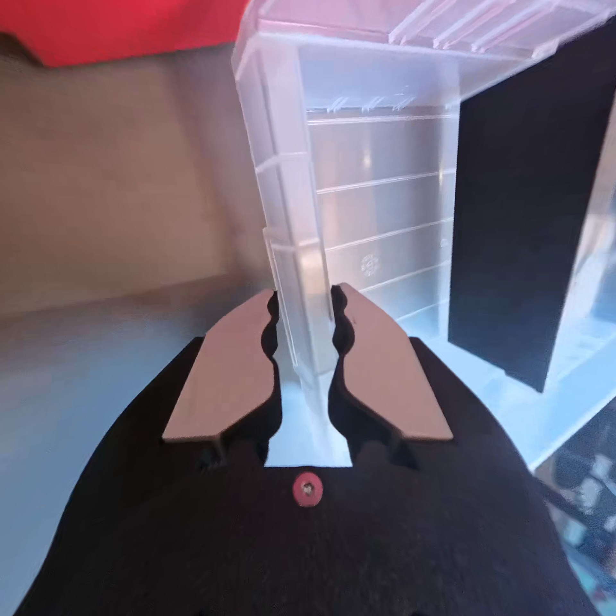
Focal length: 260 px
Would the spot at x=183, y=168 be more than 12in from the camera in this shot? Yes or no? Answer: No
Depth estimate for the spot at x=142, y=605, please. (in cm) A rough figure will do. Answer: 4cm
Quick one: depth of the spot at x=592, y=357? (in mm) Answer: 275mm
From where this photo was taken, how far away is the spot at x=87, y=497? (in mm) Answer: 52mm
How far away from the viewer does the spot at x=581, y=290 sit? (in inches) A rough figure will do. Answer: 12in
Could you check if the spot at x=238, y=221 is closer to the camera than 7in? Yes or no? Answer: Yes
